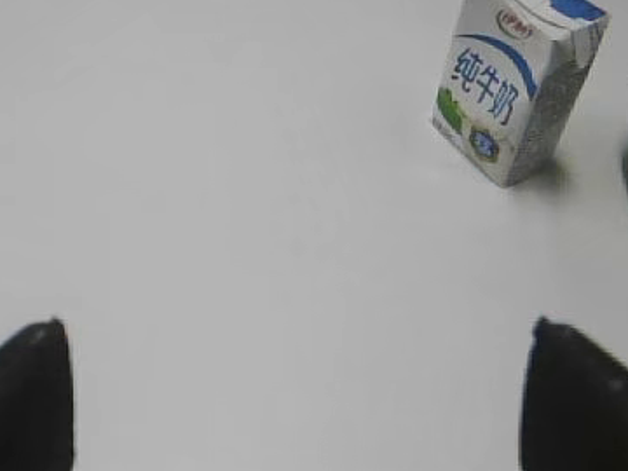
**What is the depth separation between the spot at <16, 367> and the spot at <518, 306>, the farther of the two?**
Roughly 32cm.

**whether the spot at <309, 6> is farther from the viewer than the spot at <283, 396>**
Yes.

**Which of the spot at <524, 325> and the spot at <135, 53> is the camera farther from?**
The spot at <135, 53>.

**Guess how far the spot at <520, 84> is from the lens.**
Roughly 42cm.

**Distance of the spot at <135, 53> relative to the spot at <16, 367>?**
Roughly 45cm.

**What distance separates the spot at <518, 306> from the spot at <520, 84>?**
Roughly 11cm.

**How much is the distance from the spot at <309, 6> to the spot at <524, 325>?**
Roughly 26cm.

